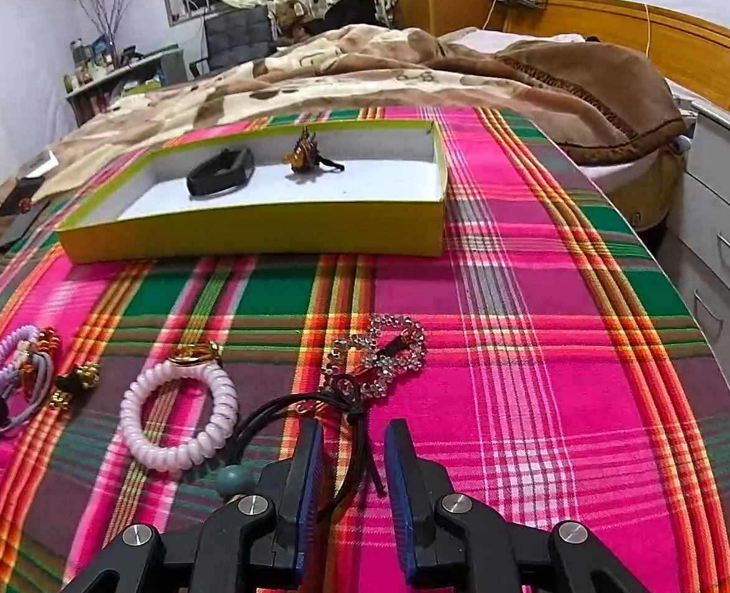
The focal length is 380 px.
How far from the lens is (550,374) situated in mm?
141

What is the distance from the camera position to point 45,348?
6.27 inches

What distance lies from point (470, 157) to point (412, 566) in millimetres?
314

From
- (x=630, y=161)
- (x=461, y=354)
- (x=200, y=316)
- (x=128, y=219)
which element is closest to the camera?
(x=461, y=354)

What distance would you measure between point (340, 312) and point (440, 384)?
5.9 cm

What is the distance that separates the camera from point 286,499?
0.075m

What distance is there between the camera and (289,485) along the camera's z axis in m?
0.080

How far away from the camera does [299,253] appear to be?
214 mm

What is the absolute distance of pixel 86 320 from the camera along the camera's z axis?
18.8cm

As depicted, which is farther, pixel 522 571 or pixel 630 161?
pixel 630 161

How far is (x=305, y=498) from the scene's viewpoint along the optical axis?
77 mm

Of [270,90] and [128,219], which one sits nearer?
[128,219]

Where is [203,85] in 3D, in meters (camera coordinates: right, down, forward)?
(-0.578, -0.796, 1.165)

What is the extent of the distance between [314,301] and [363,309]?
0.024m

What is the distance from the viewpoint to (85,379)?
0.146m

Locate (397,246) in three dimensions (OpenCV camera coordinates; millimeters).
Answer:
(17, -26, 200)

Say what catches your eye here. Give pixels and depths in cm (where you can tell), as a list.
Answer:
- rhinestone chain [385, 351]
- brown blanket [416, 68]: 99.7 cm
- teal bead [234, 479]: 10.9 cm

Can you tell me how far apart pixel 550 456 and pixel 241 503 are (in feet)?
0.338
